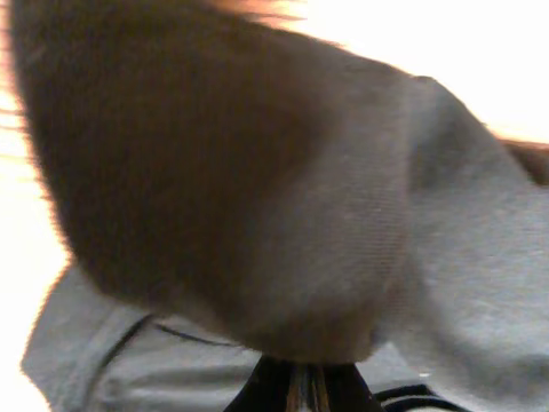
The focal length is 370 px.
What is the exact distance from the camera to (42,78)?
0.103 metres

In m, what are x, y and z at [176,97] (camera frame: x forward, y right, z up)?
(0.103, -0.026, 0.029)

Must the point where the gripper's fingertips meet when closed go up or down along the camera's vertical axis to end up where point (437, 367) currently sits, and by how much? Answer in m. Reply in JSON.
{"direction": "down", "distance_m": 0.037}

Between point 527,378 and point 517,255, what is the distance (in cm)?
7.8

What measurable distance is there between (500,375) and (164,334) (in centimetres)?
14.8

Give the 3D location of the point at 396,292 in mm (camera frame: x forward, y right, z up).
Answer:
(134, 45, -32)

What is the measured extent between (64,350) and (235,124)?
4.99 inches

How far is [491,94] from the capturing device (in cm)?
9.8

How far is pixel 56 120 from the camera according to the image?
109 mm

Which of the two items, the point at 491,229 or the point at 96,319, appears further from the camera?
the point at 96,319

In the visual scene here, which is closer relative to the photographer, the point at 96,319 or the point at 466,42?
the point at 466,42

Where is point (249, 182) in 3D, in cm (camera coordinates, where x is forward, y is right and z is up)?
(11.5, -0.7, 0.7)

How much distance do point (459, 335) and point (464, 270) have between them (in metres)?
0.036

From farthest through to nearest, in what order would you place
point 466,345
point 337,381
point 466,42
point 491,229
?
point 466,345, point 491,229, point 466,42, point 337,381

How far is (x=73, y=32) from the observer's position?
9.6cm

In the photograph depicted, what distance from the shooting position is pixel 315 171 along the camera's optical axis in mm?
111

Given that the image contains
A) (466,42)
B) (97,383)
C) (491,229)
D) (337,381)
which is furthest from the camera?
(97,383)

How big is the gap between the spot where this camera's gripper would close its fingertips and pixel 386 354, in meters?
0.077

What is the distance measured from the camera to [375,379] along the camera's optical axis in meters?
0.163

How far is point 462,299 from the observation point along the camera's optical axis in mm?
133

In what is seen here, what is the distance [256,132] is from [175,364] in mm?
113

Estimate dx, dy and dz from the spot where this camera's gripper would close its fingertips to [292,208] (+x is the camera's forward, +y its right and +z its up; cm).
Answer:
(2.3, -0.2, 3.3)

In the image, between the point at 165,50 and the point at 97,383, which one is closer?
the point at 165,50

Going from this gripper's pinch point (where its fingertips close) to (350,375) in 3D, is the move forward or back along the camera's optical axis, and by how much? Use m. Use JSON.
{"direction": "back", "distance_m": 0.031}

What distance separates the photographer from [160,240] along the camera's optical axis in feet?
0.424

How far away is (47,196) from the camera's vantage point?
0.401 feet

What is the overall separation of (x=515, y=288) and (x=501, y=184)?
4.8 centimetres
